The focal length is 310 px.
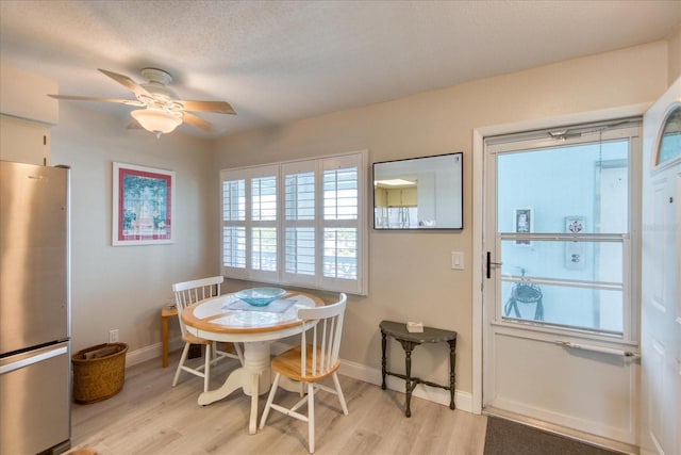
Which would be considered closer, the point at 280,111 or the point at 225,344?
the point at 280,111

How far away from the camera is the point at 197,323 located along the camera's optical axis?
202cm

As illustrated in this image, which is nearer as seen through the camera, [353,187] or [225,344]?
[353,187]

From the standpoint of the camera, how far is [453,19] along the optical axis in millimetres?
1583

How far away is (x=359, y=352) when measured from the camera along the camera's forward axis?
9.19ft

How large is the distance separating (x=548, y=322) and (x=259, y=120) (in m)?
3.01

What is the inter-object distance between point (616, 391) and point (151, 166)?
4.25 m

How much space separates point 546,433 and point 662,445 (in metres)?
0.61

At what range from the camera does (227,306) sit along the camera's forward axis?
2475 mm

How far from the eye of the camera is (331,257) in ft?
9.46

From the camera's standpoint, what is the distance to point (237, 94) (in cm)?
247

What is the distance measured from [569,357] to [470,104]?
1880 mm

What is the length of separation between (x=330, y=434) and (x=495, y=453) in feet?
3.35

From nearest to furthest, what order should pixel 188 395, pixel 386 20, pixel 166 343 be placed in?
pixel 386 20 → pixel 188 395 → pixel 166 343

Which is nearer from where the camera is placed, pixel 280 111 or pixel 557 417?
pixel 557 417

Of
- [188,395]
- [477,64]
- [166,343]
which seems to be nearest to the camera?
[477,64]

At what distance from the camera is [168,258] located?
3404 millimetres

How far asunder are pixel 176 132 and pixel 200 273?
1635mm

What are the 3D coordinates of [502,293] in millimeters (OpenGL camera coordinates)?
(1205, -490, -2307)

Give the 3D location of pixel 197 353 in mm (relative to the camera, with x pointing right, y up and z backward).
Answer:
(-1478, -1297, -3207)

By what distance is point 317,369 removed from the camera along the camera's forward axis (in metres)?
2.05

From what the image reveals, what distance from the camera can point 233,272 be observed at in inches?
141

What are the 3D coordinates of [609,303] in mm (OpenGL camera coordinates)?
(1716, -483, -1983)
